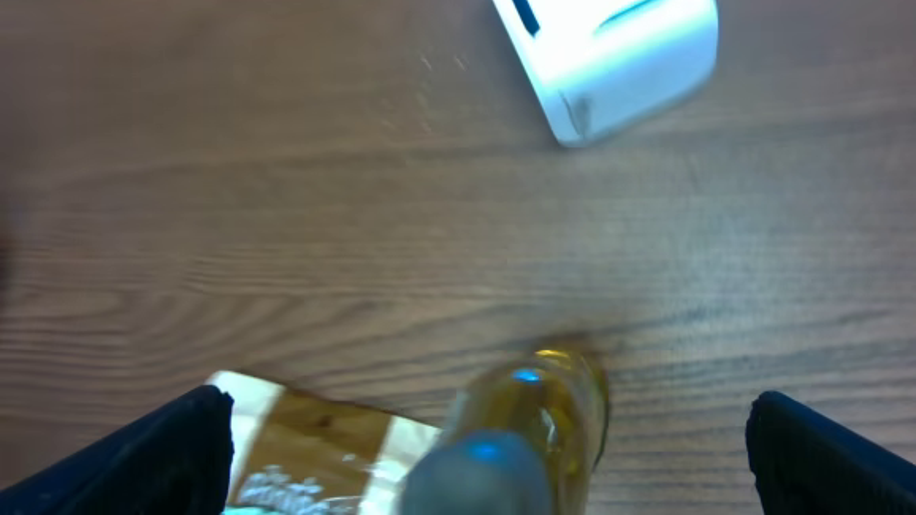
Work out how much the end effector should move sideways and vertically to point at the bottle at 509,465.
Correction is 0.1 inches to the right and 0.8 inches down.
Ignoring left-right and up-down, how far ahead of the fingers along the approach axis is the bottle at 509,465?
It's 0.3 inches.
